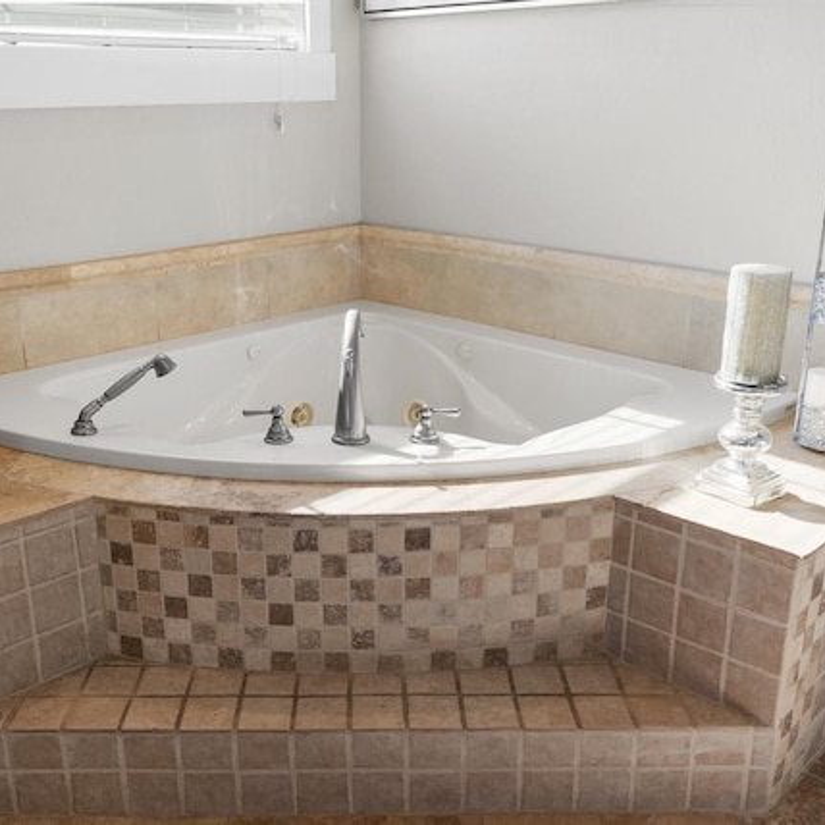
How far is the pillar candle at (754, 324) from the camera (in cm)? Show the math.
Endpoints: (764, 263), (749, 387)
True size ≈ 22.0 cm
Size in the image = sqrt((764 - 749)^2 + (387 - 263)^2) = 125 px
Focal length ≈ 1000 px
Depth = focal length * true size / size in the image = 1000 * 22.0 / 125 = 176.0 cm
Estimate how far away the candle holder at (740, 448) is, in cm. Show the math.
Endpoints: (739, 386), (739, 505)
True size ≈ 21.9 cm
Size in the image = 505 - 386 = 119 px
Depth = focal length * true size / size in the image = 1000 * 21.9 / 119 = 184.0 cm
